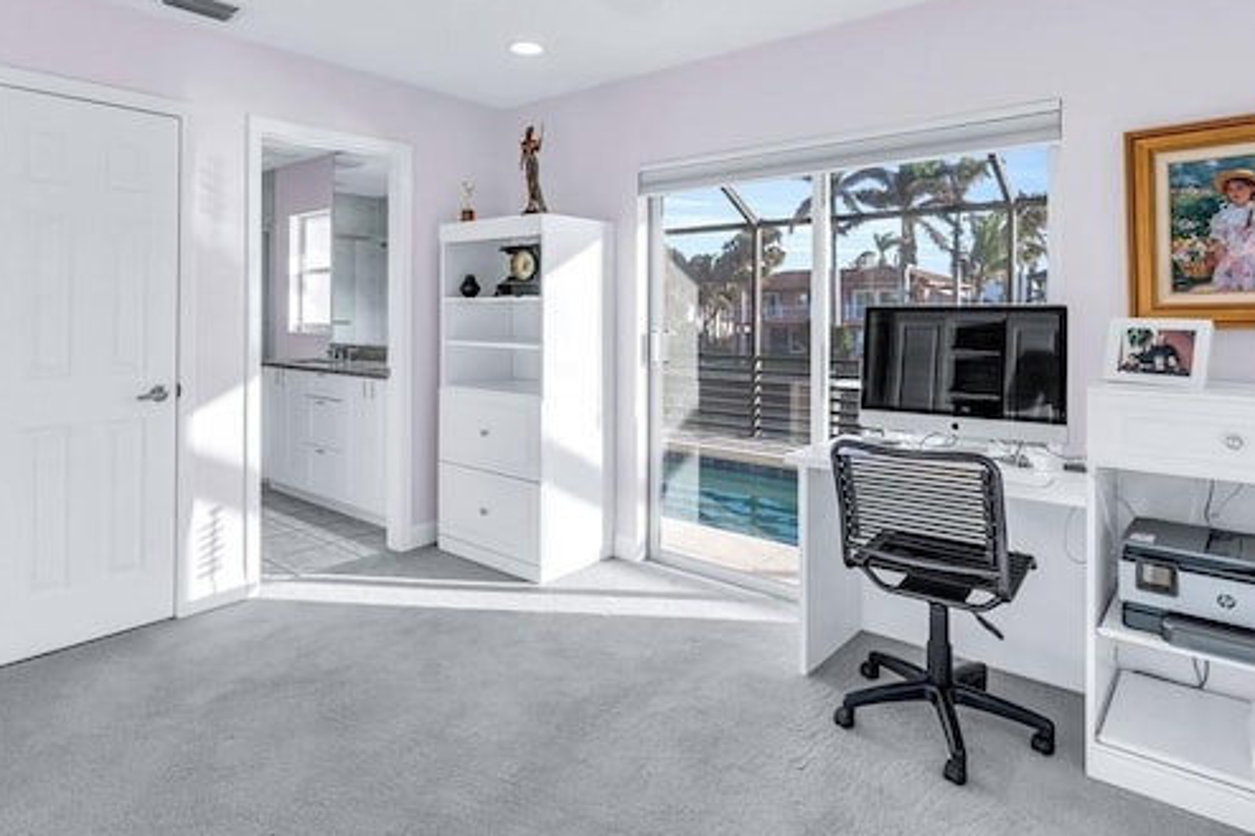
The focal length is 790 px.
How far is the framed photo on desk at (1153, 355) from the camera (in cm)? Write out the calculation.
Opposite edges: (1107, 347), (1211, 352)
Physical size ~ 29.3 cm
Apparent size = sqrt((1211 - 1107)**2 + (352 - 347)**2) = 104 px
Distance = focal length * physical size / apparent size = 790 * 29.3 / 104 = 222.6 cm
